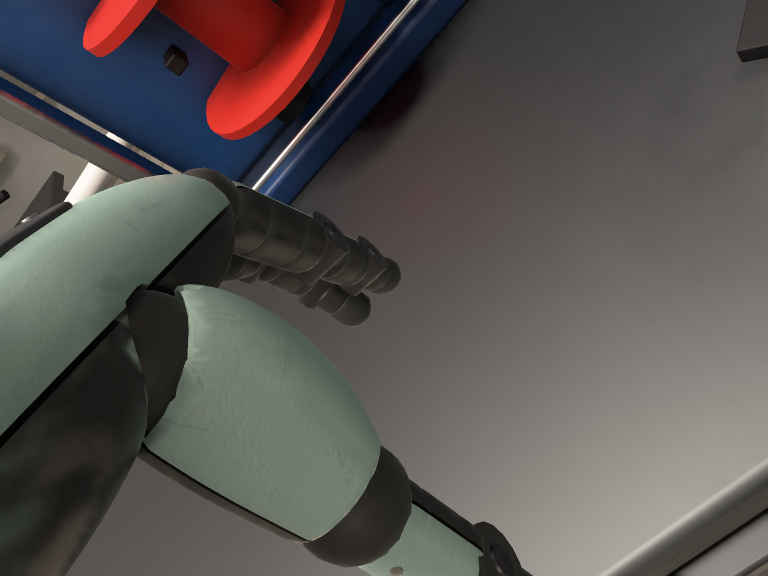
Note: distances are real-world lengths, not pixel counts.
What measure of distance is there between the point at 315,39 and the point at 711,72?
1.444 ft

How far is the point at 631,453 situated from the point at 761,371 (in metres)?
0.114

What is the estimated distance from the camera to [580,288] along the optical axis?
0.591 meters

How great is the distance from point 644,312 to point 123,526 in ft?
2.818

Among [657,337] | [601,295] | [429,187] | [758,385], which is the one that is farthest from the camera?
[429,187]

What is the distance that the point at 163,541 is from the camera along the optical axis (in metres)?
0.898

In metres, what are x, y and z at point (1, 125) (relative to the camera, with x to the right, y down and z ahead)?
(-2.571, -1.092, 4.195)

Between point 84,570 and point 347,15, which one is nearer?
point 347,15

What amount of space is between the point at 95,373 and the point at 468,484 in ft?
1.857

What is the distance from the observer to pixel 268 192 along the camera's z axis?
992mm

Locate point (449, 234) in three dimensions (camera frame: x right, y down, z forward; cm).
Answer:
(7.8, -6.4, 74.1)

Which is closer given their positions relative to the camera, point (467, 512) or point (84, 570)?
point (467, 512)

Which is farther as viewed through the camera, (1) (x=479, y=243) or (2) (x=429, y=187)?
(2) (x=429, y=187)

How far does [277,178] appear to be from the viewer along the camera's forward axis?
0.985 metres

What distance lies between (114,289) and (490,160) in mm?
704

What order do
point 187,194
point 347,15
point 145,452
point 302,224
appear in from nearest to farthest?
point 145,452
point 187,194
point 302,224
point 347,15

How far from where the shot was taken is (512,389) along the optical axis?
0.599m

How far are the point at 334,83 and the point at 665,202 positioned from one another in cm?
56.2

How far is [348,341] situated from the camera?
2.595ft

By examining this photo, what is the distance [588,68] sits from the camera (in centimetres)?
69.3

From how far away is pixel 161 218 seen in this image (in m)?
0.091

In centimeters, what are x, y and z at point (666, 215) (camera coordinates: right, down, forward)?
(25.3, -6.5, 56.0)

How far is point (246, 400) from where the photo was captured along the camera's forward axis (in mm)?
77
